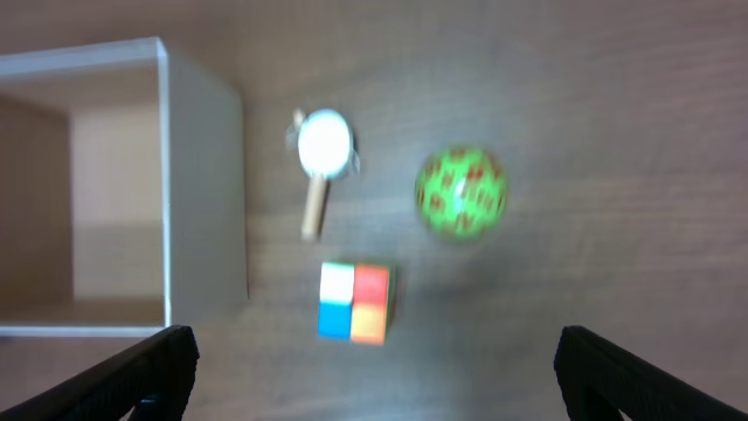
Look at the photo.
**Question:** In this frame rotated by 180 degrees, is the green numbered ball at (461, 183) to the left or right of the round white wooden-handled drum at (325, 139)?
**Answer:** Left

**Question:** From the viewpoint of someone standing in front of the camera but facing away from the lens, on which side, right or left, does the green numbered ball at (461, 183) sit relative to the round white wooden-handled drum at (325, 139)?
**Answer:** Right

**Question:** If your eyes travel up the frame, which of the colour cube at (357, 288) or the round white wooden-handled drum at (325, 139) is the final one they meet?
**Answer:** The round white wooden-handled drum

